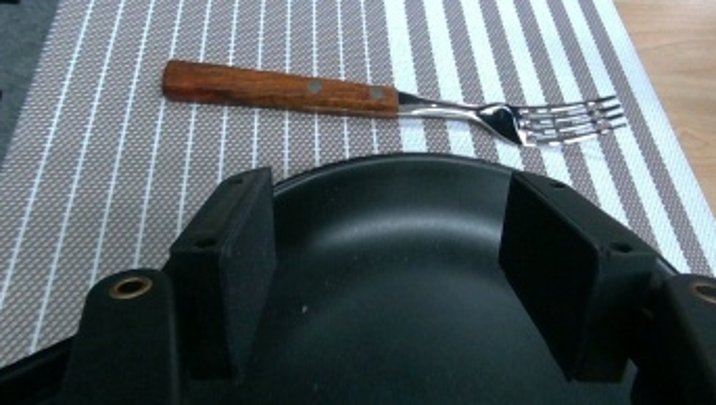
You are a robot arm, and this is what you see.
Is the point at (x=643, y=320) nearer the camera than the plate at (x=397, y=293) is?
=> Yes.
